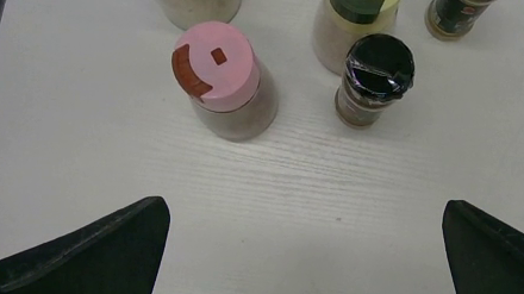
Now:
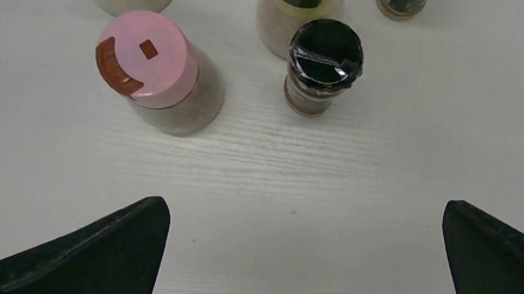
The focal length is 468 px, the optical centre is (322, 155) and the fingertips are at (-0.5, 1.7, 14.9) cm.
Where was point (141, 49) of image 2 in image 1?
[212, 56]
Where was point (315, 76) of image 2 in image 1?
[368, 86]
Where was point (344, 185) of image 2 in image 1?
[388, 195]
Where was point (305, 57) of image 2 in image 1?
[360, 68]
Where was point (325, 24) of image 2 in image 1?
[381, 38]
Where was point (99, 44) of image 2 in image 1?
[175, 50]
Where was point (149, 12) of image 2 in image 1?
[221, 23]
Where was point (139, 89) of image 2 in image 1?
[208, 92]
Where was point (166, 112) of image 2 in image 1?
[226, 116]
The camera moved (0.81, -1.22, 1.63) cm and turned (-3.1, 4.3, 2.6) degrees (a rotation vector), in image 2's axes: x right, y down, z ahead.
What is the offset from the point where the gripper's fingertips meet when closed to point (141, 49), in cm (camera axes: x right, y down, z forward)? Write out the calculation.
Same point in image 1: (212, 56)
Lens distortion: small
With the camera's turn undone = (212, 56) rotated by (3.1, -4.3, -2.6) degrees = (167, 33)
Parallax in x = 167 - 141 = 26 px
Pixels from centre = 167 - 322 = -155 px
Depth = (focal length * move right - pixels from centre * move ahead) / parallax = (468 * 0.81 - (-155) * 1.63) / 26 = (379.08 - (-252.65)) / 26 = 631.73 / 26 = 24.3 cm
Right of the camera = (x - centre x) * depth / focal length = (141 - 322) * 24.3 / 468 = -9.4 cm
Down from the camera = (y - centre y) * depth / focal length = (49 - 155) * 24.3 / 468 = -5.5 cm
From the fingertips = (right, down, depth) - fingertips = (-9.4, -5.5, 24.3) - (-0.5, 1.7, 14.9) = (-8.9, -7.2, 9.4) cm
Between the fingers? no
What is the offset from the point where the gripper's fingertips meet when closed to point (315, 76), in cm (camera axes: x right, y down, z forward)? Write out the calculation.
Same point in image 1: (368, 86)
Lens distortion: small
With the camera's turn undone = (368, 86) rotated by (3.1, -4.3, -2.6) degrees = (329, 59)
Parallax in y = 59 - 76 = -17 px
Pixels from centre = 59 - 155 = -96 px
Depth = (focal length * move down - pixels from centre * move ahead) / parallax = (468 * (-1.22) - (-96) * 1.63) / (-17) = (-570.96 - (-156.48)) / (-17) = -414.48 / (-17) = 24.4 cm
Right of the camera = (x - centre x) * depth / focal length = (315 - 322) * 24.4 / 468 = -0.4 cm
Down from the camera = (y - centre y) * depth / focal length = (76 - 155) * 24.4 / 468 = -4.1 cm
From the fingertips = (right, down, depth) - fingertips = (-0.4, -4.1, 24.4) - (-0.5, 1.7, 14.9) = (0.1, -5.8, 9.5) cm
Between the fingers? no
